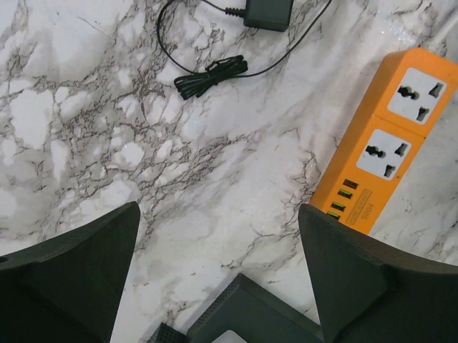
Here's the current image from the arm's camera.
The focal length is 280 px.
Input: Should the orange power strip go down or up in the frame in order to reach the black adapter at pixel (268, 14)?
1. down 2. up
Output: 2.
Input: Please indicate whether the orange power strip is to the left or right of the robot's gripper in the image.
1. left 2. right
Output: 2.
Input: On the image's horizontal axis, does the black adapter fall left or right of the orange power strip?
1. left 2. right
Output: 1.
